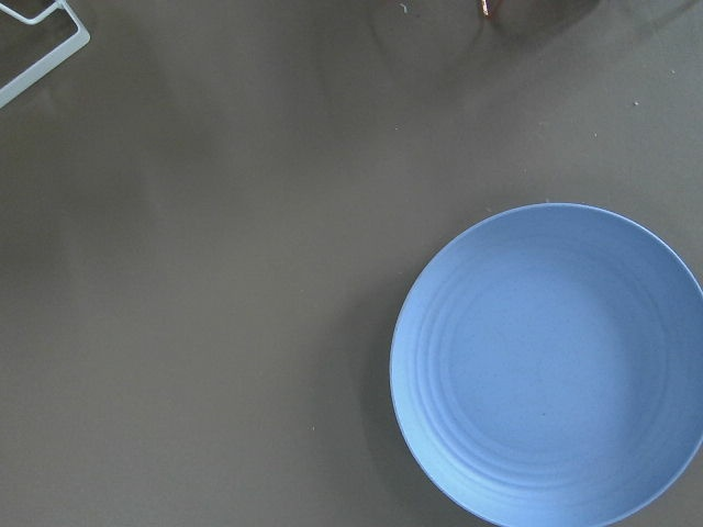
Query: Please tell me the depth of the light blue plate at 550,363 as seen from the camera. Give it in inches. Round it.
Result: approx. 15 inches
Query: The spot at 538,299 — depth? Give it in inches. Round it.
Result: approx. 15 inches
Query: Camera-to-spot at 442,403 range? Give it in inches. Round it.
Result: approx. 14 inches
Query: what depth is the spot at 311,79 at
Give it in inches. Round it.
Result: approx. 14 inches
Query: Looking at this photo, what's the depth of the spot at 337,83? Give it in inches. Round it.
Result: approx. 14 inches
Query: What's the spatial distance between the light blue plate at 550,363 and the spot at 311,79? Give it in inches. Round it.
Result: approx. 10 inches
